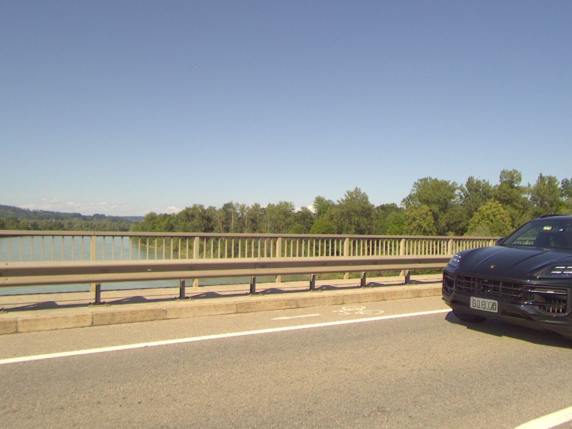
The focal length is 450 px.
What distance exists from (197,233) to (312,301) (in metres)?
2.56

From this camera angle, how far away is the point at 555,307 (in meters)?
5.84

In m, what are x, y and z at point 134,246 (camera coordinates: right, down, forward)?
(-2.71, 0.56, 7.84)

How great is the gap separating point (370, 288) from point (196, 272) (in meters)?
3.72

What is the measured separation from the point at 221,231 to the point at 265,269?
1547mm

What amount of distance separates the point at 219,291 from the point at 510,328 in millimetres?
4530

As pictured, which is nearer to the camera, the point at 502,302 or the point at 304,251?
the point at 502,302

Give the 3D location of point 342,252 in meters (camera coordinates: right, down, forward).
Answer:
(1.29, 0.85, 10.57)

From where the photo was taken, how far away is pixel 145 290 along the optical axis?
7465 millimetres

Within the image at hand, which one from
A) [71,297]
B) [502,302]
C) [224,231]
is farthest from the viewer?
[224,231]

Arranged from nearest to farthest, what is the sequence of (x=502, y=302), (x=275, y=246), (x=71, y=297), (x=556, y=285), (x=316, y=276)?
(x=556, y=285) < (x=502, y=302) < (x=71, y=297) < (x=275, y=246) < (x=316, y=276)

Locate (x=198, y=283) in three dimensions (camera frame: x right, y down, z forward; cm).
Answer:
(-171, 128, 861)

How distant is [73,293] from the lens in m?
6.87

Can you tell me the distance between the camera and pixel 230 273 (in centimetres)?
732

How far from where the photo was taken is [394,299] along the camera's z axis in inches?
348

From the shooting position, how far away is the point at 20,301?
6.14 m

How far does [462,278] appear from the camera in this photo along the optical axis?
6543 mm

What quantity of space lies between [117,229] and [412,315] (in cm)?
513

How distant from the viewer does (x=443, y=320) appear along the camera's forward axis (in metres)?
7.04

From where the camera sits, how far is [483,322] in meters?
6.68

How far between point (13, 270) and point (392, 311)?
18.5ft
